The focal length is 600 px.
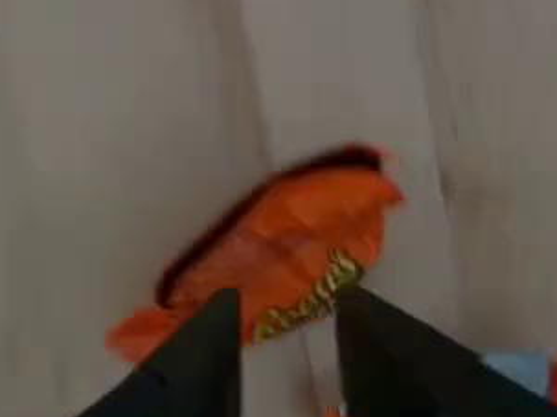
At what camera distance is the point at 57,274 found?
15.3 cm

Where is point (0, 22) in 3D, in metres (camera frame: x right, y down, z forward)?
(-0.072, -0.048, 0.147)

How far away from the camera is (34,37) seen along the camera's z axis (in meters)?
0.149

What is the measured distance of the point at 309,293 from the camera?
139mm

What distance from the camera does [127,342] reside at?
15.2cm

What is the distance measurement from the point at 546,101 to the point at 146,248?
12.0cm

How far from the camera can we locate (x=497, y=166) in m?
0.174

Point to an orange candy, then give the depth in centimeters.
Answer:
(278, 247), 13.9 centimeters

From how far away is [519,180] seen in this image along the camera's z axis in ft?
0.575

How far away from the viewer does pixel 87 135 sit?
0.153 meters

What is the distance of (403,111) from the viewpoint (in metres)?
0.168

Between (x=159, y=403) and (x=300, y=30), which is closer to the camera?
(x=159, y=403)

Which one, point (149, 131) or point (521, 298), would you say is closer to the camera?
point (149, 131)

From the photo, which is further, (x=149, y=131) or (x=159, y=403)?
(x=149, y=131)

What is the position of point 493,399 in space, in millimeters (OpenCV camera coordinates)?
(23, 21, 66)

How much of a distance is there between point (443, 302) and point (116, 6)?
0.397 ft

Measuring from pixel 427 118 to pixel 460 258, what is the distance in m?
0.041

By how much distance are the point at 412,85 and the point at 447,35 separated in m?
0.017
